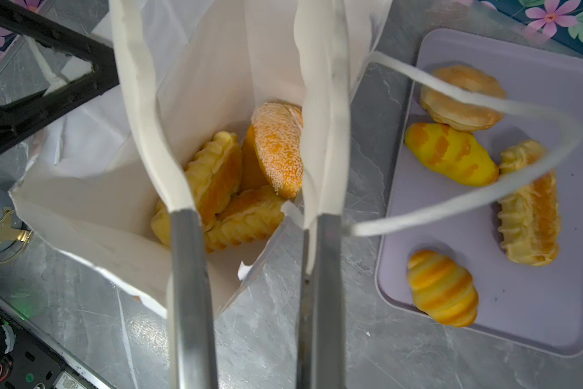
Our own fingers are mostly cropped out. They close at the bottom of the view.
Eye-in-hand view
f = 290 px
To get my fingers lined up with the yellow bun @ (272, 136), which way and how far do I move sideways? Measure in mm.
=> 18 mm right
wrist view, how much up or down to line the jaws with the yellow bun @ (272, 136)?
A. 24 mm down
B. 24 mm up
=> B
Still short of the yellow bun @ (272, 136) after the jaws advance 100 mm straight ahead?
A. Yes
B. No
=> A
